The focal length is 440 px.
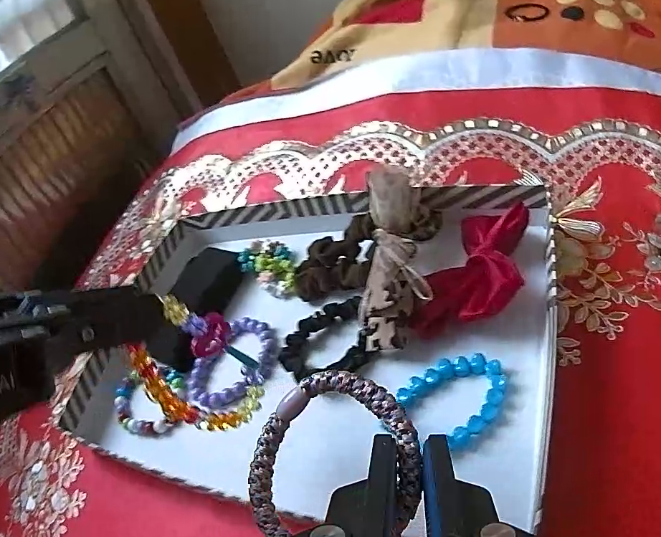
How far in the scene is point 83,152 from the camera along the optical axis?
2.111 ft

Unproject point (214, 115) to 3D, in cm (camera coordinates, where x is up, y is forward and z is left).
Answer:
(20.2, 54.5, 15.6)

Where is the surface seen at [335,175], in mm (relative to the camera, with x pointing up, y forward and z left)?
(85, 397, -3)

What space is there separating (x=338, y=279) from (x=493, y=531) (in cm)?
23.9

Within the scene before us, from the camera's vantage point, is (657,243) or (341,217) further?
(341,217)

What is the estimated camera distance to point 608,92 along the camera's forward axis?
307 millimetres

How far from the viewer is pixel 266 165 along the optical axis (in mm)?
452

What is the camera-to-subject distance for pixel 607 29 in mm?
337

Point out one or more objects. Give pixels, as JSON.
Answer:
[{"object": "striped-rim white tray", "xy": [539, 452]}, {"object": "braided grey-pink hair tie", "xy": [281, 424]}, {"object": "blue bead bracelet", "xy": [459, 394]}, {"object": "multicoloured crystal bead bracelet", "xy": [166, 388]}]

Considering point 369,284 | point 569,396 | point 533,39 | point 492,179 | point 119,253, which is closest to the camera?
point 569,396

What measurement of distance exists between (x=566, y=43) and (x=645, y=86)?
0.286 feet

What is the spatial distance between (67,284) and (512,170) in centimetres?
65.4

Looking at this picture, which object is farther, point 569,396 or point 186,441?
point 186,441

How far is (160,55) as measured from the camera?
73.5cm

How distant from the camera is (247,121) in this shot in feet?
1.66

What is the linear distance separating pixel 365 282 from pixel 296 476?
127 mm

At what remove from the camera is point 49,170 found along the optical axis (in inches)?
23.24

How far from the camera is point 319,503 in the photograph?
0.21 metres
